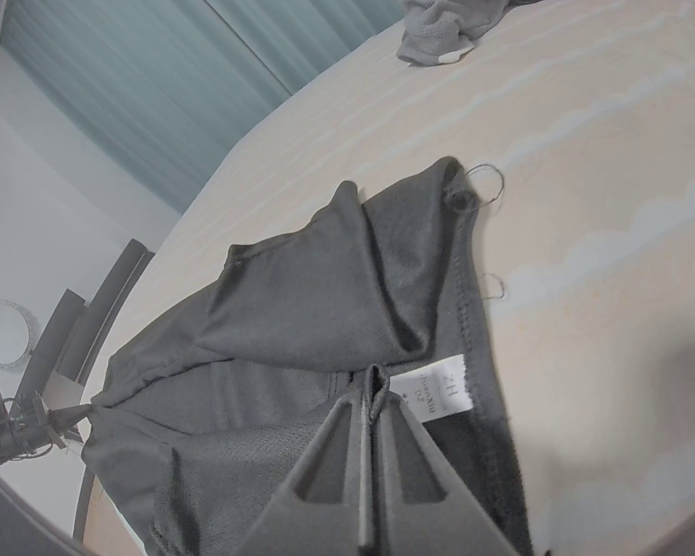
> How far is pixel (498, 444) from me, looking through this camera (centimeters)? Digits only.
7.2
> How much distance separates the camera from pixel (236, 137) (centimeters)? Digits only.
166.7
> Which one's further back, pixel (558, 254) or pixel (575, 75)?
pixel (575, 75)
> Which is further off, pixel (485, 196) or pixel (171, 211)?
pixel (171, 211)
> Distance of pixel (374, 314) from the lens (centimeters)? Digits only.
11.4
